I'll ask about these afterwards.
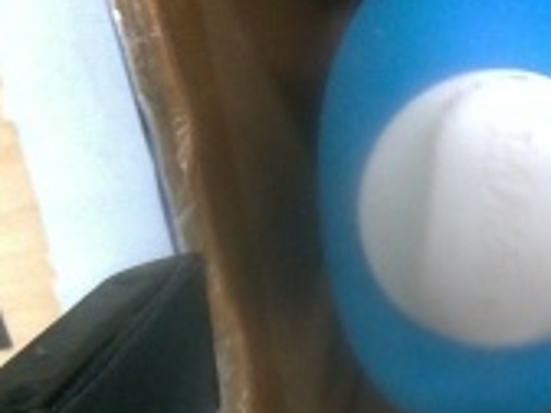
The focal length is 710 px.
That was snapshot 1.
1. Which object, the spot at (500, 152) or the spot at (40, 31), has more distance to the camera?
spot at (40, 31)
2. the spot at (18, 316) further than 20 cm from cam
Yes
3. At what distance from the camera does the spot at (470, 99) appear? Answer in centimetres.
9.4
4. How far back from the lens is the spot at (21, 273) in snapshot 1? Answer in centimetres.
34.4
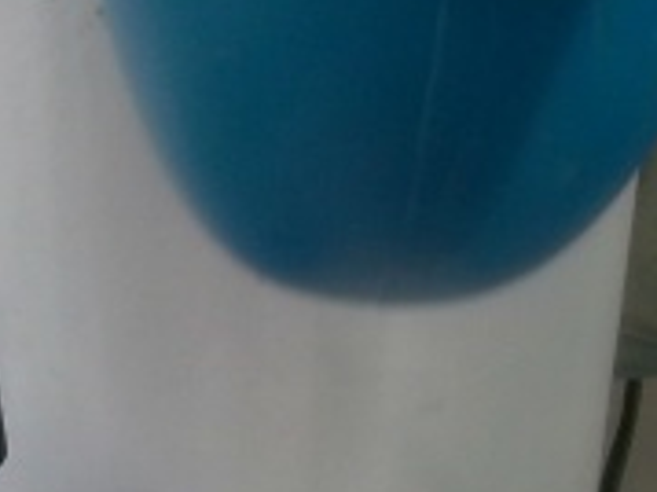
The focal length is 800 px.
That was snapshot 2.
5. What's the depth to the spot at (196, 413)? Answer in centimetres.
27.8
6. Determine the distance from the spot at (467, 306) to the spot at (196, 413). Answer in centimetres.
10.1
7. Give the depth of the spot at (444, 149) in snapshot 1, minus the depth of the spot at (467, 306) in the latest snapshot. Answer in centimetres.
-17.1
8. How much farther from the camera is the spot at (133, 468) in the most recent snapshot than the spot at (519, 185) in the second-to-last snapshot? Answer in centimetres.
19.0
